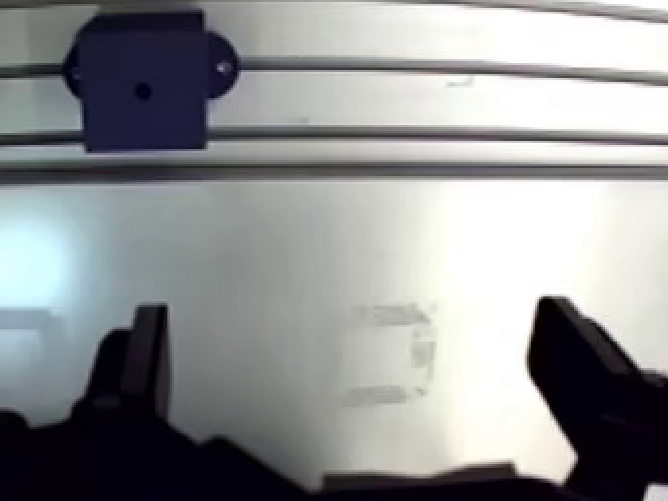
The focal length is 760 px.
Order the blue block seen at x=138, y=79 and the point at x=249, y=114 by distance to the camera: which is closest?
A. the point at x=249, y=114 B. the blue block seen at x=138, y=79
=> B.
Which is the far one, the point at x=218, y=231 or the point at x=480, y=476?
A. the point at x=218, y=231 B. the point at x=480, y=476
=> B.
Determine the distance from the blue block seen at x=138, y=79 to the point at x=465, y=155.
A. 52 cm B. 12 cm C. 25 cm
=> C.
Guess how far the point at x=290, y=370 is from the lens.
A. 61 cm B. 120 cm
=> A.
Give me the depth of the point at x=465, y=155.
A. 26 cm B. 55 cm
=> B.
